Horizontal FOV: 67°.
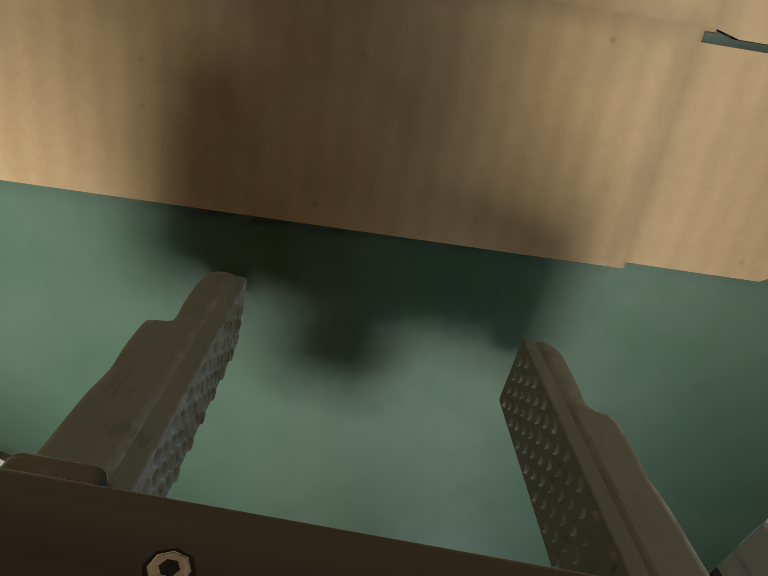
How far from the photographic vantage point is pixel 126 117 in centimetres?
14.8

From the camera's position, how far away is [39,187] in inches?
6.22

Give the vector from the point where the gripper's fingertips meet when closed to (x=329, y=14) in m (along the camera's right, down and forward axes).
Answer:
(-0.012, -0.079, -0.014)

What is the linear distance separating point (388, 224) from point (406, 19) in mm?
51

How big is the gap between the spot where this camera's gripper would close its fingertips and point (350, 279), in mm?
25

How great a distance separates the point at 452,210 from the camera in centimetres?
15.8

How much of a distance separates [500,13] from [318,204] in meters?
0.07

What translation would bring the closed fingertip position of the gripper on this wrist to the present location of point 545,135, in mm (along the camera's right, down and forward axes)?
(43, -53, -3)

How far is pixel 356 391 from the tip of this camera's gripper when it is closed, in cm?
3.9

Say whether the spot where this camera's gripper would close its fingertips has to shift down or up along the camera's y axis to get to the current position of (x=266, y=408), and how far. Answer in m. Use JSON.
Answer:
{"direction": "down", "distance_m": 0.025}

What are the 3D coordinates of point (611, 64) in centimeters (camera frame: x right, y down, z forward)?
(5.6, -5.5, 14.2)

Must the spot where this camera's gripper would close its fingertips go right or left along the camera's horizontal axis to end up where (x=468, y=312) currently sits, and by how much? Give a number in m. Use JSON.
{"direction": "right", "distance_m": 0.026}

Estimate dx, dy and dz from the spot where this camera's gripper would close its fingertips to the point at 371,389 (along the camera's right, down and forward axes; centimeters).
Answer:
(-0.3, 1.8, 3.3)

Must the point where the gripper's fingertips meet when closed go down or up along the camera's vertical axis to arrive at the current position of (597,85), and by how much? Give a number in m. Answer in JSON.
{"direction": "up", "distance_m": 0.064}

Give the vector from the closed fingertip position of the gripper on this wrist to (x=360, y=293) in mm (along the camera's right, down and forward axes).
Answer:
(-6, -12, 19)

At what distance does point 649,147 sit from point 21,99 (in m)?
0.16

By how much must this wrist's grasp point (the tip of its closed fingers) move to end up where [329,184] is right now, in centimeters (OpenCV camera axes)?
(-1.3, -4.1, 0.3)

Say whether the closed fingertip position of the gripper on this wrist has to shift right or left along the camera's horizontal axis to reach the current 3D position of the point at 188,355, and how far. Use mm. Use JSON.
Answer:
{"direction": "left", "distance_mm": 35}

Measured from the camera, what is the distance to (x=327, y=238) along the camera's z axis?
0.16 metres

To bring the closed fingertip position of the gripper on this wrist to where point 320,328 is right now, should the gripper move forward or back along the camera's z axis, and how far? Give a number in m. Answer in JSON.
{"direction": "forward", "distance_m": 0.024}
